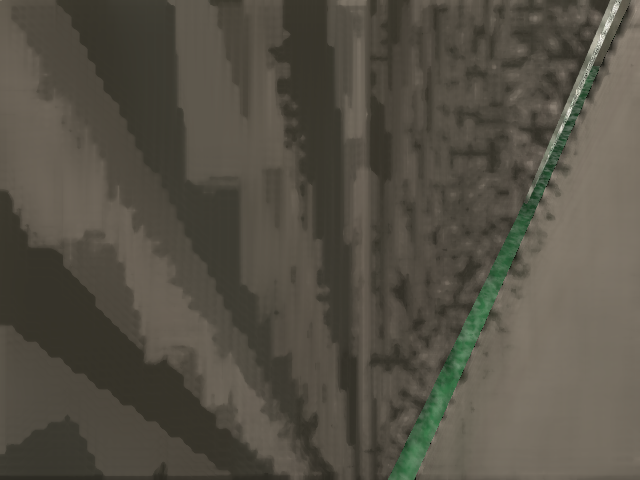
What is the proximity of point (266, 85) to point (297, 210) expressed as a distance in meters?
0.04

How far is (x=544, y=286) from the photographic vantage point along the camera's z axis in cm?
15.7

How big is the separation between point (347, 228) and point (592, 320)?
9.4 cm

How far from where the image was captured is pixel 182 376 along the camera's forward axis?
0.314 ft

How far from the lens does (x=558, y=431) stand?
5.8 cm

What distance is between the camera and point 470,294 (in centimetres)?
114.4

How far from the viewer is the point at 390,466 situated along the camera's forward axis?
109.8 centimetres

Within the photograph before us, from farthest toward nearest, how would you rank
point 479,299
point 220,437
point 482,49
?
point 479,299 > point 482,49 > point 220,437

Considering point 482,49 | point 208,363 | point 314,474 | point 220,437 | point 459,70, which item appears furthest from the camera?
point 314,474

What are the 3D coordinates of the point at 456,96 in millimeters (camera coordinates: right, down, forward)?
(83, -87, 205)

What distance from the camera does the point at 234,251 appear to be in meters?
0.09

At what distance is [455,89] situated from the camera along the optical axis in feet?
0.65

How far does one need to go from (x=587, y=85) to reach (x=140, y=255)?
4397mm

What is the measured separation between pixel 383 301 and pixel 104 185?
21.1cm

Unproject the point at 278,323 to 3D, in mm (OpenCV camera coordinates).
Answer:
(-16, 32, 130)

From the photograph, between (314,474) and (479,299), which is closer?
(314,474)

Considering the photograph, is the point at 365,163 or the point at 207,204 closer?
the point at 207,204

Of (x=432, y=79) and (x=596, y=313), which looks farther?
(x=432, y=79)

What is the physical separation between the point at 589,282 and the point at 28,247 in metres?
0.12

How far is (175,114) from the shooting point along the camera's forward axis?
6.5cm

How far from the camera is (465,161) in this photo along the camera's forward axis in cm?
29.4

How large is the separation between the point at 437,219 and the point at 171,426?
25.0cm

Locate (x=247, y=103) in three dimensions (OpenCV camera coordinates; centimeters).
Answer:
(-1.7, -3.2, 7.8)
